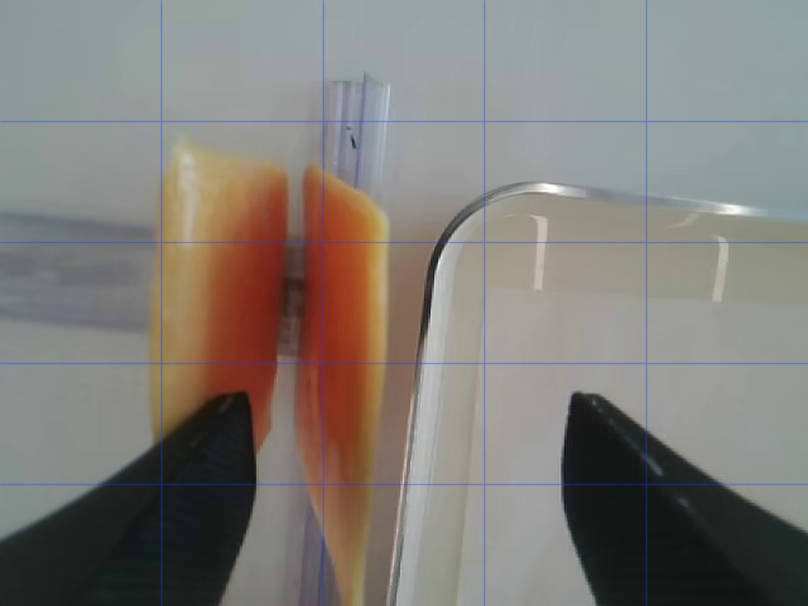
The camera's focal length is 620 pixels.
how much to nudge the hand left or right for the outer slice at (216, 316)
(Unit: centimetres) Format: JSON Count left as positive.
{"left_cm": 3.7}
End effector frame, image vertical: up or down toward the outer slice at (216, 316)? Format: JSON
{"estimate": "up"}
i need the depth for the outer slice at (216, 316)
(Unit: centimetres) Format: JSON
{"estimate_cm": 11.7}
